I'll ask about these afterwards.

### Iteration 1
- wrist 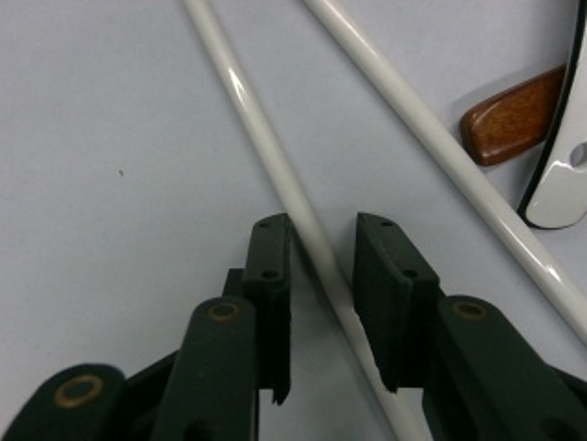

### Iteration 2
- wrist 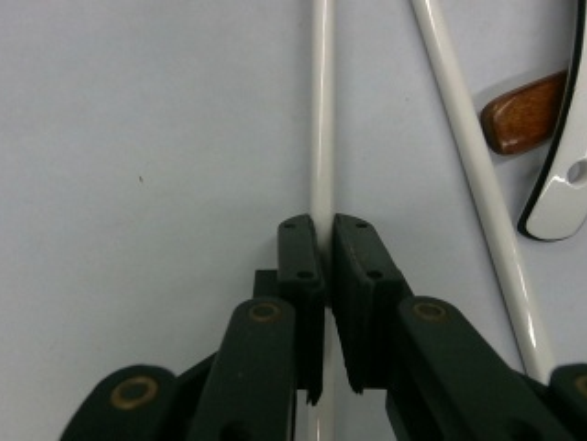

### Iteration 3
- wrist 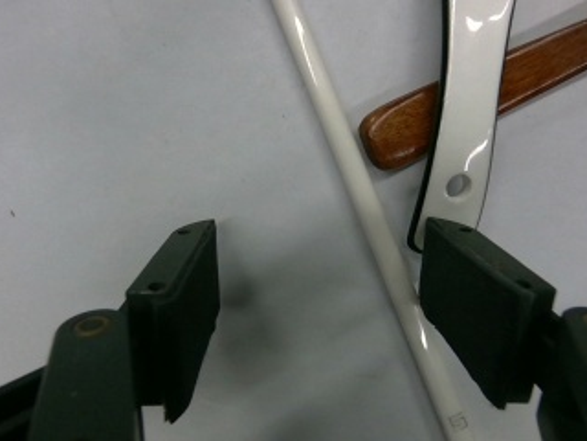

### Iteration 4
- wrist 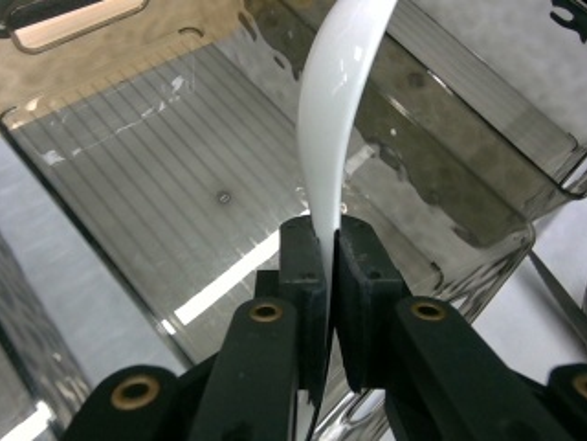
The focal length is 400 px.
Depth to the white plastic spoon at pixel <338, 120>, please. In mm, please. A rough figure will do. roughly 91 mm
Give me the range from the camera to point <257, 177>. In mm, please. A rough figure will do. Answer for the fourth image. roughly 253 mm
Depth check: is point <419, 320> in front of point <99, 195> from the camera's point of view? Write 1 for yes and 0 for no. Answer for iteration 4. 1
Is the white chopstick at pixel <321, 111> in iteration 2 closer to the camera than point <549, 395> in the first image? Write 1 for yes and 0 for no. 0
